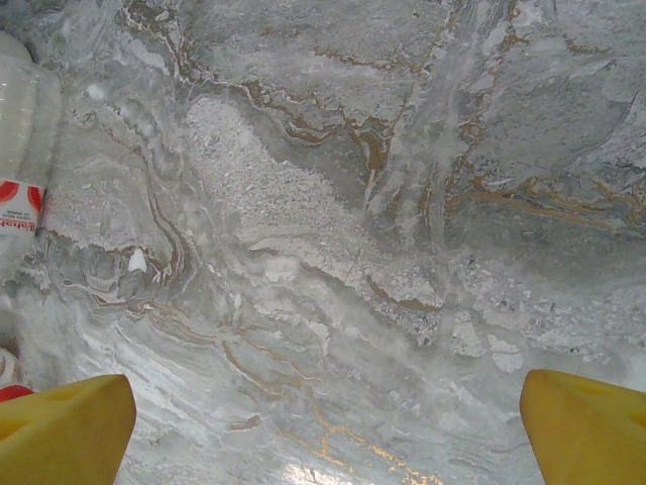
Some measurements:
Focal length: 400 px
The TCP must translate sideways to align with the bottle, by 27 cm to the left.
Counting only the direction the gripper points, the bottle is ahead of the jaw tips by 32 cm.
